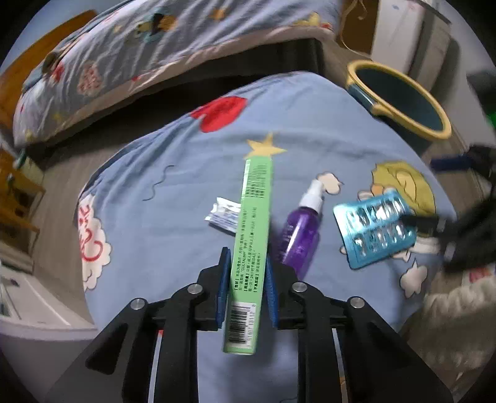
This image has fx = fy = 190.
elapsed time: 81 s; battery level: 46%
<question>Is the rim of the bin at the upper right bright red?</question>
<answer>No, the bin's rim is yellow.</answer>
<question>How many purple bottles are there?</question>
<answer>Just one</answer>
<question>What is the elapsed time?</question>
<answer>81 s</answer>
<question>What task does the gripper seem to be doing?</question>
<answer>It seems to be picking up or placing a long green box among small items on a blue cartoon-print surface.</answer>
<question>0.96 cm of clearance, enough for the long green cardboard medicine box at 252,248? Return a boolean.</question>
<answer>False</answer>
